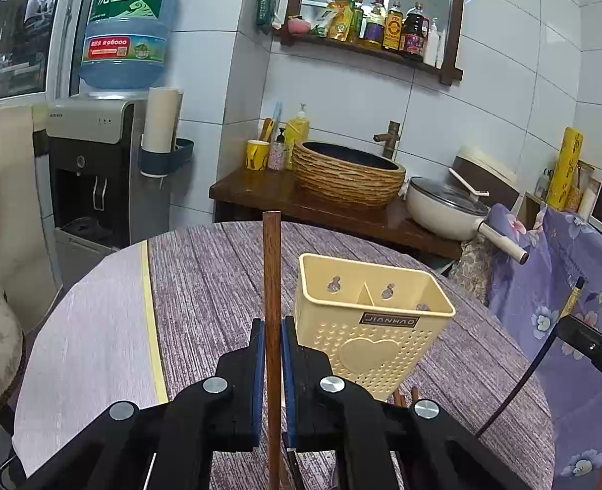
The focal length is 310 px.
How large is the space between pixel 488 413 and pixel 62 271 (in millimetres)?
1196

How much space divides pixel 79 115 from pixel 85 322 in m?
0.583

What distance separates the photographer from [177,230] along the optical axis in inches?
22.26

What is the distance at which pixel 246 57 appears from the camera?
0.836 m

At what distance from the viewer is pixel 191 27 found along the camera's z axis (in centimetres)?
70.4

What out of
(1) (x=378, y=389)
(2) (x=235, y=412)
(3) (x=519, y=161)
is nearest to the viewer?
(2) (x=235, y=412)

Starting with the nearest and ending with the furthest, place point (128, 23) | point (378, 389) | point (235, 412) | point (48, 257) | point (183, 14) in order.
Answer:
1. point (235, 412)
2. point (378, 389)
3. point (128, 23)
4. point (183, 14)
5. point (48, 257)

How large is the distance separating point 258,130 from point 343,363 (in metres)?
1.125

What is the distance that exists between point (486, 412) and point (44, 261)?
3.901 feet

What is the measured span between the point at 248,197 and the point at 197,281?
0.466 metres

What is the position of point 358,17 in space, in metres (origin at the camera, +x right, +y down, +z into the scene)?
(0.242, -0.855, 0.900)

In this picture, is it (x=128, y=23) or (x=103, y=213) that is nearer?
(x=128, y=23)

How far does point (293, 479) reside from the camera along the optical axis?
21.8cm

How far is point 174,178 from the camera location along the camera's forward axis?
3.054ft

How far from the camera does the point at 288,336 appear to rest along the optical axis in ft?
0.349

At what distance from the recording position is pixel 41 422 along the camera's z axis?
175 mm

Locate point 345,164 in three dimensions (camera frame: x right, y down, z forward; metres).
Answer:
(0.125, -0.220, 0.814)

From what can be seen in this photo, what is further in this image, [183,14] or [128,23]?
[183,14]

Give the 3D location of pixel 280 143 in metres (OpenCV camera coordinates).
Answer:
(-0.074, -0.384, 1.099)

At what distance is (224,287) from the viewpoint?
451 mm

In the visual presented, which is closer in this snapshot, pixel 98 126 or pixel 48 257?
pixel 98 126

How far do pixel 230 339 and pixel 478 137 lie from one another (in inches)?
49.85

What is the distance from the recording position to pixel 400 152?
46.22 inches
